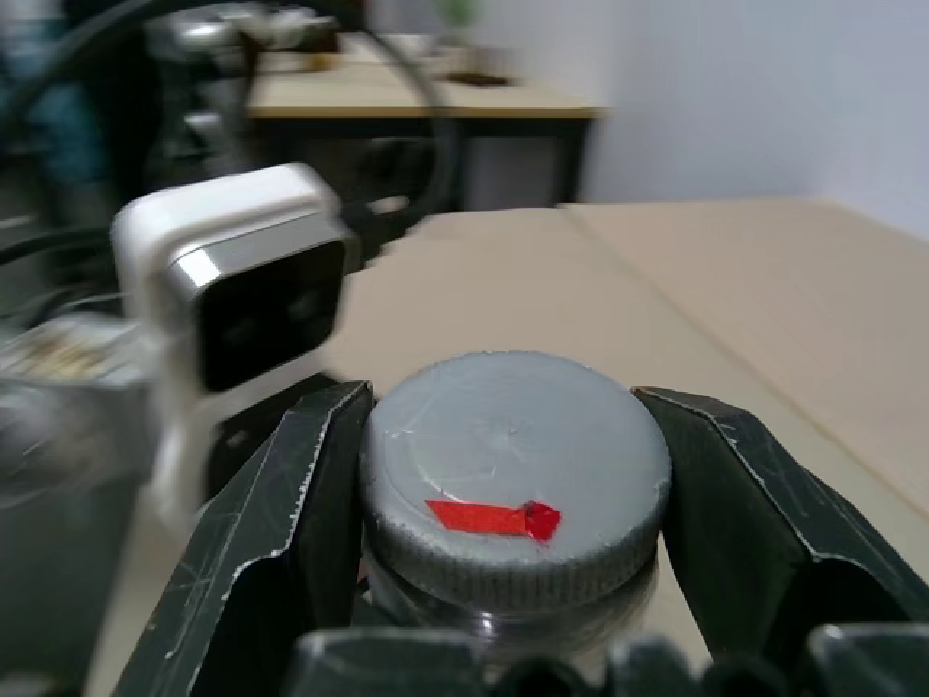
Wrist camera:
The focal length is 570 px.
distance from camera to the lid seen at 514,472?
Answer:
I'd say 8.0 cm.
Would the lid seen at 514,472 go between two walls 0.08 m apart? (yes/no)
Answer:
yes
